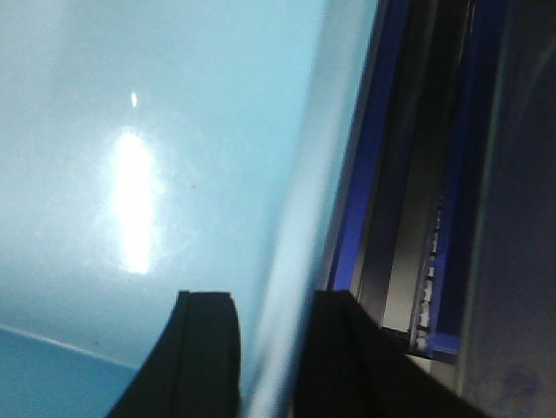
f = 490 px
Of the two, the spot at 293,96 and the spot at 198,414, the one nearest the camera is the spot at 198,414.
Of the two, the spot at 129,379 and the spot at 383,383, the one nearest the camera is the spot at 383,383.
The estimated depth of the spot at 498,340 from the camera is 19 cm.
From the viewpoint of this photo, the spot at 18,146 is 20 cm away.
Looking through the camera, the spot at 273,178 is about 20 cm away.
